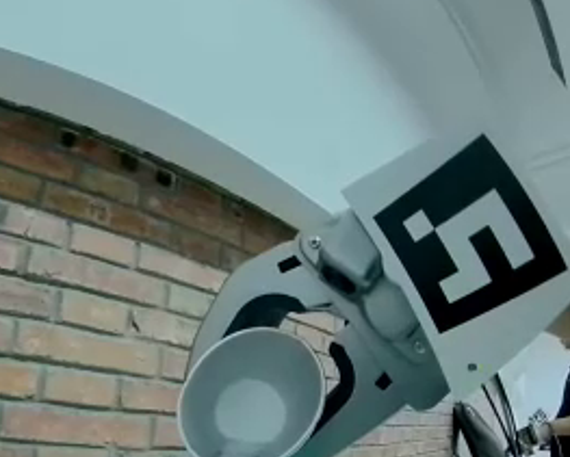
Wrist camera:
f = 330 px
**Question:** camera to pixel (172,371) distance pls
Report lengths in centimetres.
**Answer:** about 48.1cm

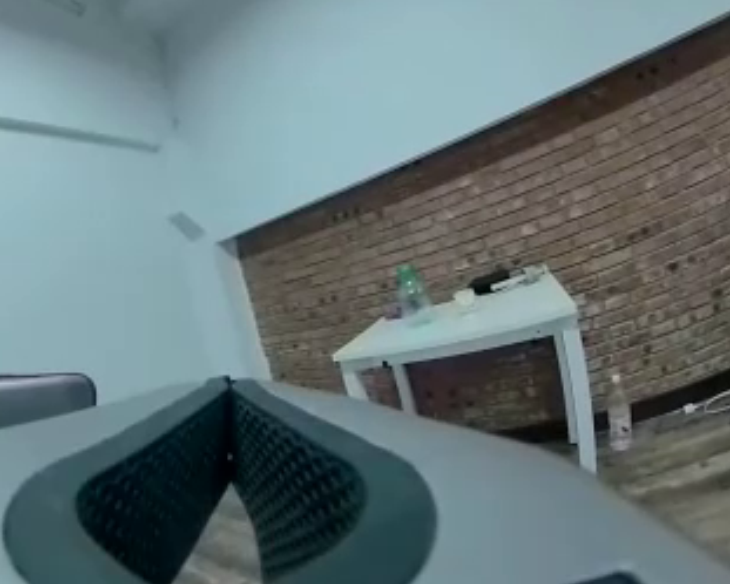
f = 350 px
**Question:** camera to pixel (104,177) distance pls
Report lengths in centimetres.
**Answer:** about 147.3cm

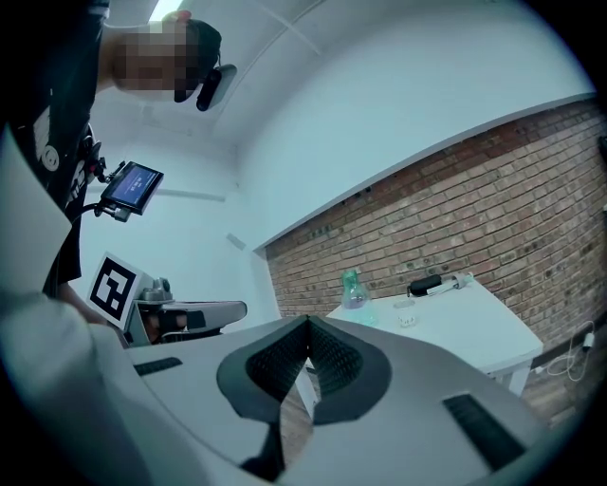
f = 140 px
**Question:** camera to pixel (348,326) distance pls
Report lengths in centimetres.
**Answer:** about 9.3cm

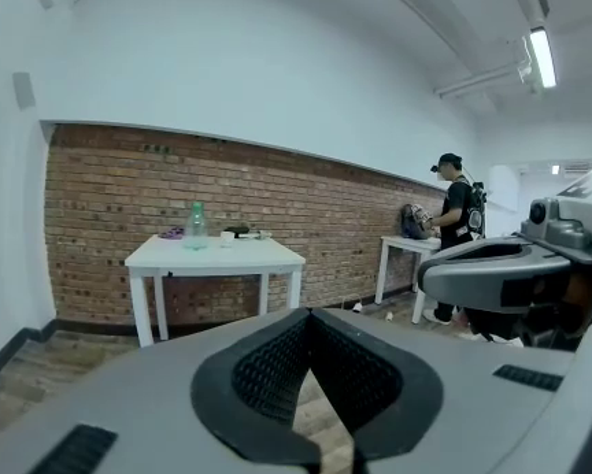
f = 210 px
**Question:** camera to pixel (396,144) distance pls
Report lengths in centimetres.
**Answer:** about 187.9cm

